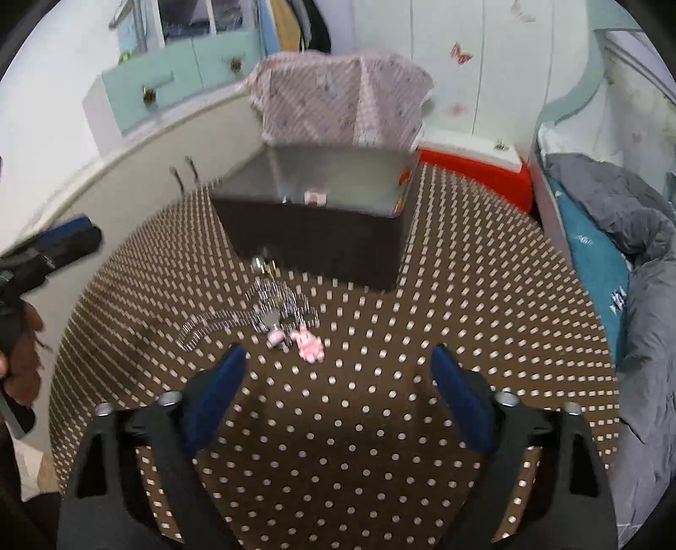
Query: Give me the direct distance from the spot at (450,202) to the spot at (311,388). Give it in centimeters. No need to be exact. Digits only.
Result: 22
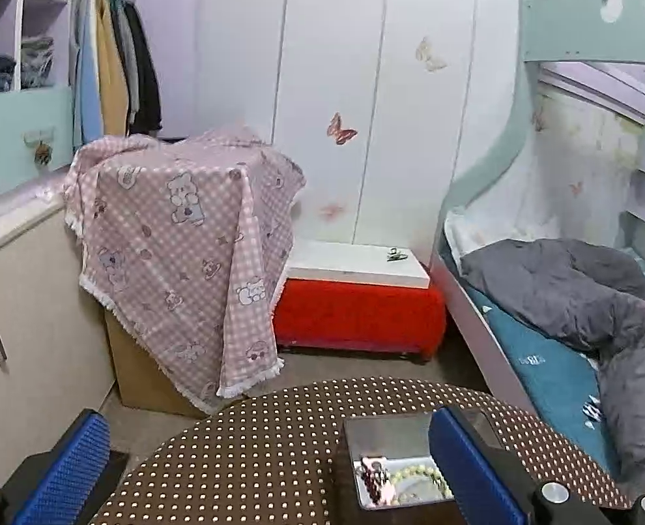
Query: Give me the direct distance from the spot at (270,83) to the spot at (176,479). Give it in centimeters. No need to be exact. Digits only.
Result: 150
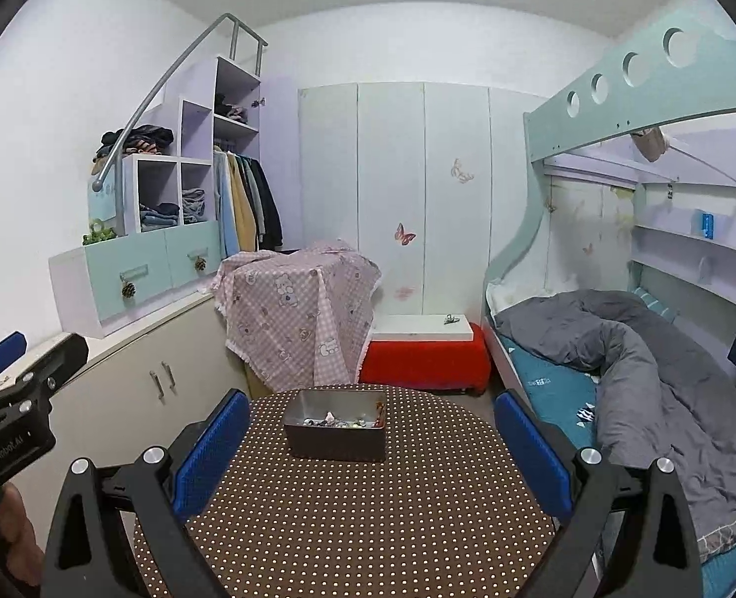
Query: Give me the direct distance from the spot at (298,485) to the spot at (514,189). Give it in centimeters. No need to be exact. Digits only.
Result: 180
